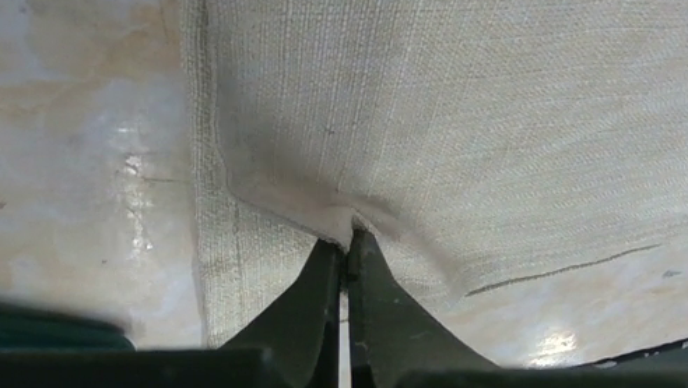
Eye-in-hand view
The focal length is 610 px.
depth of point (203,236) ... 15cm
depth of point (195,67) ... 11cm
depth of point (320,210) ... 15cm
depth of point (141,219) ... 14cm
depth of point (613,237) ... 22cm
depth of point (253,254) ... 16cm
